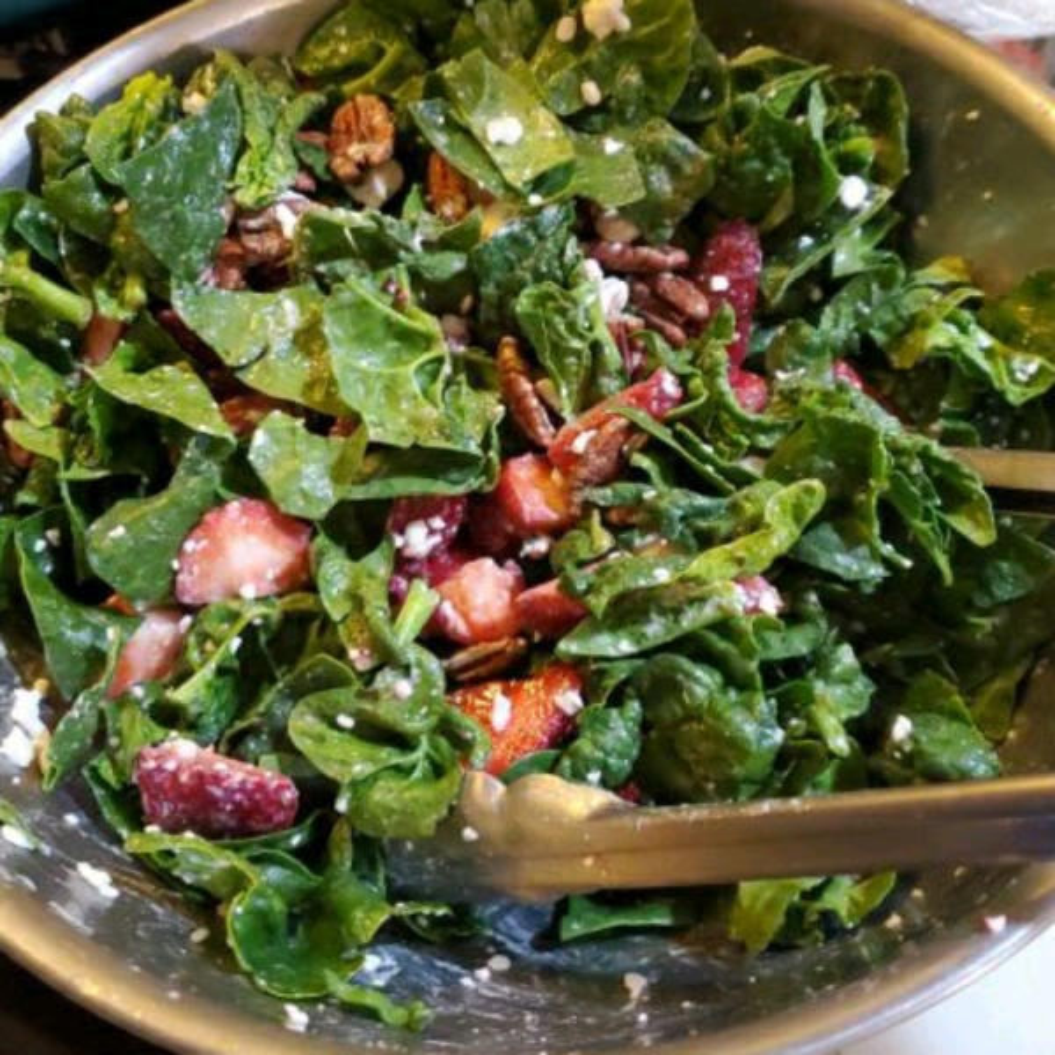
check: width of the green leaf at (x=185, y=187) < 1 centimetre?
no
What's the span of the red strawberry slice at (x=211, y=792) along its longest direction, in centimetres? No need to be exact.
Approximately 3 centimetres.
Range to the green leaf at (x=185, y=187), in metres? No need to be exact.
Close to 0.49 metres.
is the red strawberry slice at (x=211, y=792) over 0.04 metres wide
no
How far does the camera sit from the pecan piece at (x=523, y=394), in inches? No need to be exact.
Looks like 19 inches.
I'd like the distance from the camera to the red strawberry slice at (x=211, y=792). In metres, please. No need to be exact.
Maybe 0.44 metres.
